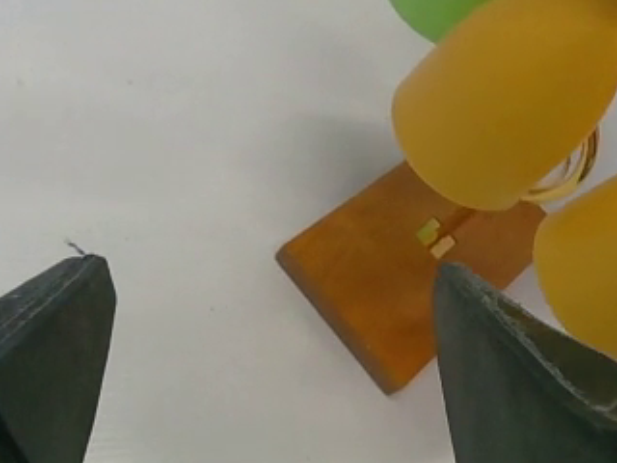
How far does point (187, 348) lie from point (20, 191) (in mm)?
145

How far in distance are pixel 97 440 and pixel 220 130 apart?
233 millimetres

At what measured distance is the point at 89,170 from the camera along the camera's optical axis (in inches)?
19.54

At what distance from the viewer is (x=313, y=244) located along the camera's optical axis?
0.52m

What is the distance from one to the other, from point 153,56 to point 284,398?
0.877ft

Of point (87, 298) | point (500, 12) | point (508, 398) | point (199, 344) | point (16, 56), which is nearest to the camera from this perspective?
point (508, 398)

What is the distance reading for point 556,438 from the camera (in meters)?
0.08

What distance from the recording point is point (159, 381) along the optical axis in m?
0.45

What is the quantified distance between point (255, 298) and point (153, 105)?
15.9 centimetres

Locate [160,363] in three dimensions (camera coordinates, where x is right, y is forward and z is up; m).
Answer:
(-0.089, 0.459, -0.079)

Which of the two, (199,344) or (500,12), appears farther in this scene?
(199,344)

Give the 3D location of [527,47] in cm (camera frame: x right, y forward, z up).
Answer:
(8.8, 30.0, 7.4)

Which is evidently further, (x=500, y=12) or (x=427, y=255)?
(x=427, y=255)

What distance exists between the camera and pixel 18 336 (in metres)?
0.10

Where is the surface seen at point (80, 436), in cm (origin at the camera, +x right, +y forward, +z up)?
(-3.9, 13.1, -3.5)

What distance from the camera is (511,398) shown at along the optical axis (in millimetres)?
94

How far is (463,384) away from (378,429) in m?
0.39

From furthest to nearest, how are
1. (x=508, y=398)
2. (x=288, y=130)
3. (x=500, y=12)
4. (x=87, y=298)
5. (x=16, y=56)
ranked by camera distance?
(x=288, y=130) → (x=16, y=56) → (x=500, y=12) → (x=87, y=298) → (x=508, y=398)

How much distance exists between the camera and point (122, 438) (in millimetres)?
432

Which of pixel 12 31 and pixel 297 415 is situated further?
pixel 12 31

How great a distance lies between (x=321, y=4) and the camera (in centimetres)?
64.8

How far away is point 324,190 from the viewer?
0.56 metres

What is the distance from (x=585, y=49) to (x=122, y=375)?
30.9 cm
